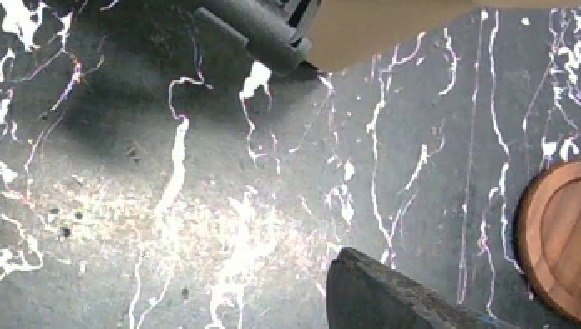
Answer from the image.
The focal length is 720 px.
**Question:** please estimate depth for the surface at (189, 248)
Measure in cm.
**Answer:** 34.9cm, roughly.

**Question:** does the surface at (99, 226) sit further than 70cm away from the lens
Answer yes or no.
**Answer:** no

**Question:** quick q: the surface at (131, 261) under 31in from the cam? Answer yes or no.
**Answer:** yes

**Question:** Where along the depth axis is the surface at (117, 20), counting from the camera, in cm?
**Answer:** 35.3cm.

